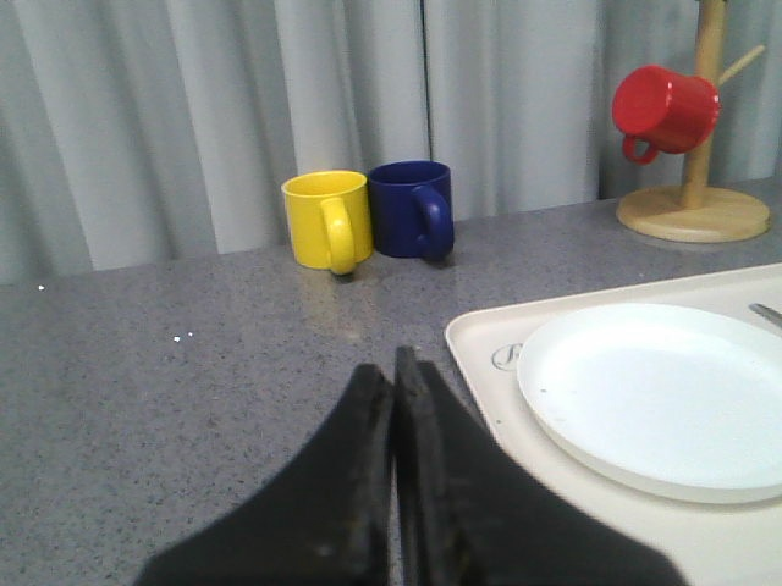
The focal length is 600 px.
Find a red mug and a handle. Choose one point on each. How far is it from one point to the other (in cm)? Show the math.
Red mug: pixel (666, 109), depth ≈ 54.0 cm
Handle: pixel (335, 214), depth ≈ 57.4 cm
Offset across the image ≈ 31.3 cm
Depth offset = 57.4 - 54.0 = 3.4 cm
Total distance = √(offset across the image² + depth offset²) = √(31.3² + 3.4²) = 31.5 cm
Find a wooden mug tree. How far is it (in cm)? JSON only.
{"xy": [688, 213], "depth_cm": 63.9}
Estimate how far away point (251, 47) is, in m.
0.633
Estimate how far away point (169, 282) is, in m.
0.630
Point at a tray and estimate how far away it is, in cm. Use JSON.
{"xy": [721, 543], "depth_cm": 28.8}
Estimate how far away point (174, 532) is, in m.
0.326
